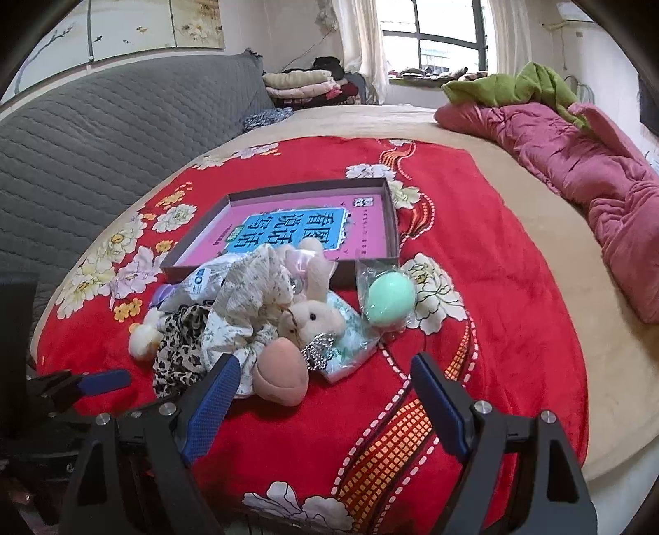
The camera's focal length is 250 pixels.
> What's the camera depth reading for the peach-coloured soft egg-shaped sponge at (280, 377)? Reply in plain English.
Estimated at 0.153m.
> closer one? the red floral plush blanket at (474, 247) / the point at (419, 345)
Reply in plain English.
The point at (419, 345) is the nearer one.
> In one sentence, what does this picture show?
It shows a gripper's-eye view of a bed covered by a red floral blanket, with a labelled tray and a cluster of small soft toys, fabric pieces and egg-shaped objects on it.
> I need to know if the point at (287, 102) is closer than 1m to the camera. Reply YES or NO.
NO.
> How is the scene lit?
Brightly, with daylight from a window
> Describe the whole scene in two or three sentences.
A red blanket with a floral pattern is spread on a bed with a grey quilted headboard, and a shallow dark-rimmed tray with a blue label sits on it next to a pile of small soft items, including a plush toy and two egg-shaped objects. Two black gripper jaws with blue pads reach in from the bottom of the view. Behind are folded clothes, a bundled pink quilt with a green cloth on it, and a bright window with pale curtains.
